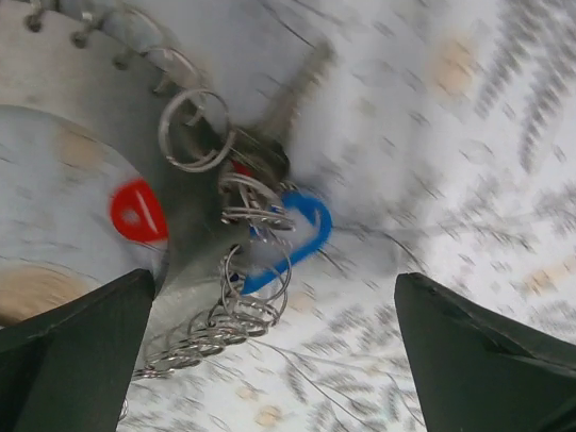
Query: How far is the spot at (543, 142) from where the picture was taken?
Result: Around 0.139 metres.
Query: how about the spot at (443, 276), is it farther than 0.3 metres from the camera
Reply YES or NO.
Result: NO.
Query: What depth does the camera see the spot at (168, 16) at?
Result: Around 0.113 metres.
